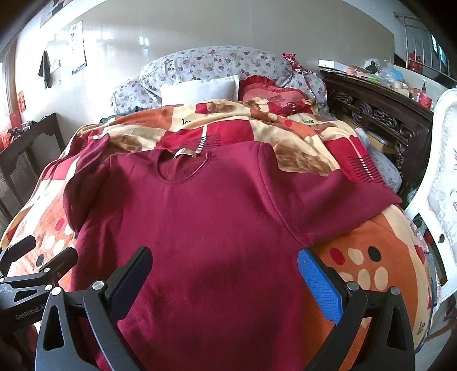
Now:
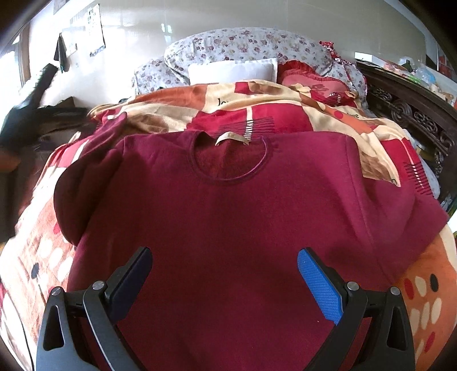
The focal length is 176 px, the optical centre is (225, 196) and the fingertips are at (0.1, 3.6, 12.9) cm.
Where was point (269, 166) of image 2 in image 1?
[205, 170]
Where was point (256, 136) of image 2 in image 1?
[205, 150]
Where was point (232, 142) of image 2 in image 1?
[183, 156]
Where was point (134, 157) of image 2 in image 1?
[118, 170]
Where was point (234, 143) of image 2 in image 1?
[185, 156]
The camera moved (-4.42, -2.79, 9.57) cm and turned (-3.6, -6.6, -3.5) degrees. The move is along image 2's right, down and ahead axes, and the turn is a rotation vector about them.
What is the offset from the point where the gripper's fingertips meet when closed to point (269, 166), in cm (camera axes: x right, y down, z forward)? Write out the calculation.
Same point in image 1: (205, 170)
Lens distortion: small
With the camera's turn undone = (205, 170) rotated by (3.6, 6.6, 3.5) degrees = (227, 158)
Shift in x = 227 - 269 = -42 px
Pixels from centre = 227 - 225 = 2 px
Depth = (focal length * move right - pixels from centre * move ahead) / shift = (176 * (-4.42) - 2 * 9.57) / (-42) = (-777.92 - 19.14) / (-42) = -797.06 / (-42) = 19.0 cm
Right of the camera ~ 4.9 cm
Down from the camera ~ -3.4 cm
From the fingertips = (right, down, depth) - fingertips = (4.9, -3.4, 19.0) - (0.1, 3.6, 12.9) = (4.8, -7.0, 6.1) cm
Would the fingertips close on that exact spot? no
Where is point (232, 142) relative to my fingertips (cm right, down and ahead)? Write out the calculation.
Same point in image 1: (183, 156)
Lens distortion: small
With the camera's turn undone = (183, 156) rotated by (3.6, 6.6, 3.5) degrees = (206, 143)
Shift in x = 206 - 232 = -26 px
Pixels from centre = 206 - 225 = -19 px
Depth = (focal length * move right - pixels from centre * move ahead) / shift = (176 * (-4.42) - (-19) * 9.57) / (-26) = (-777.92 - (-181.83)) / (-26) = -596.09 / (-26) = 22.9 cm
Right of the camera ~ 0.9 cm
Down from the camera ~ -7.4 cm
From the fingertips = (right, down, depth) - fingertips = (0.9, -7.4, 22.9) - (0.1, 3.6, 12.9) = (0.8, -11.0, 10.0) cm
Would the fingertips close on that exact spot? no
